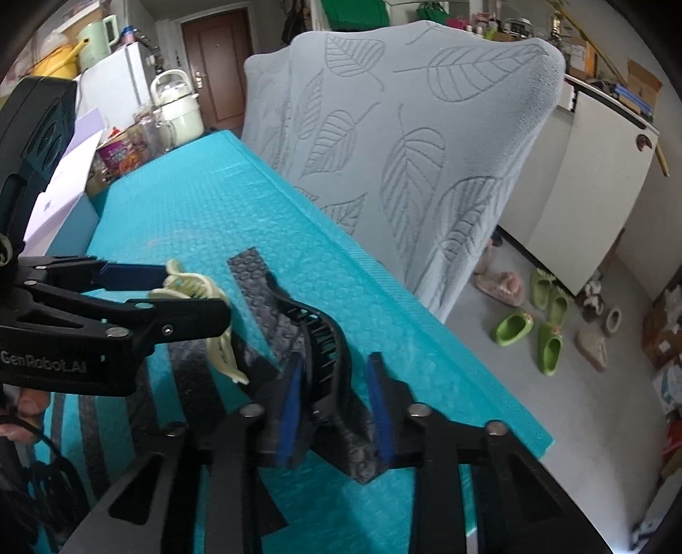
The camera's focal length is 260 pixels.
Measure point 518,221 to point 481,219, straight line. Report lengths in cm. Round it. 123
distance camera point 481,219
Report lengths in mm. 214
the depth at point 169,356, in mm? 136
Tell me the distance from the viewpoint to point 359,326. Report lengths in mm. 133
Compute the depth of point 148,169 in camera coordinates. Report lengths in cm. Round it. 34
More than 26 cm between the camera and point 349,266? No.
